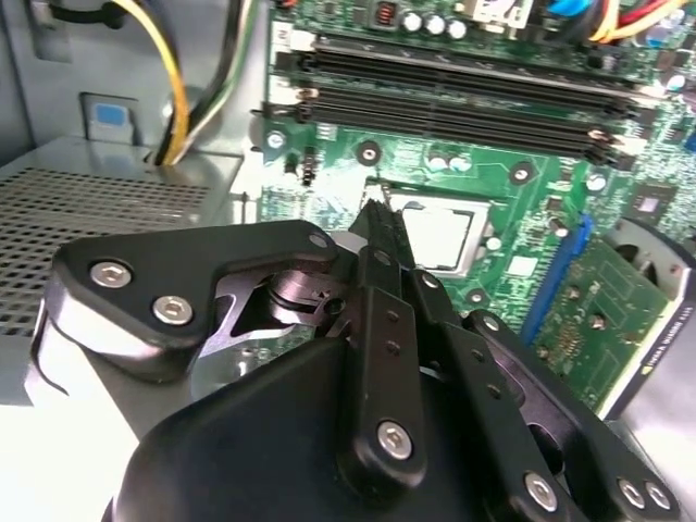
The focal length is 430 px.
Between the surface at (363, 266) and the surface at (654, 270), the nearer to the camera turns out to be the surface at (363, 266).
Going straight from the surface at (227, 235) to the surface at (337, 103) covers 10.9 cm.
The surface at (435, 124) sits 19.2 cm from the camera.
Measured from the camera, the closer of the surface at (337, 103) and the surface at (465, 499) is the surface at (465, 499).
Measured from the camera, the surface at (227, 235) is 10.0 cm away.
Measured from the camera, the surface at (67, 75) is 19.0 cm away.
The distance of the surface at (67, 75) from the surface at (435, 124) is about 16.5 cm.
